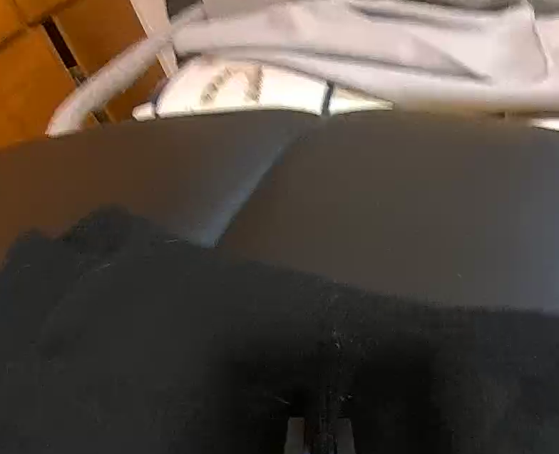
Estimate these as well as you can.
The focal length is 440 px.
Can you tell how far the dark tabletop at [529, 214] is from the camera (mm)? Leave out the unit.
208
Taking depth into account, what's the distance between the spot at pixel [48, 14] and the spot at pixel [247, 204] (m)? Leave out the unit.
1.164
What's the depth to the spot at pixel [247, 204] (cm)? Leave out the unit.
28.7
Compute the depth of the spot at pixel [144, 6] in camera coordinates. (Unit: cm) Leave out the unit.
127.1
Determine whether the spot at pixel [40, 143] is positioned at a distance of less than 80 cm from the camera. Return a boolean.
True
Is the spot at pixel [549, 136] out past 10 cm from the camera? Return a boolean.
True
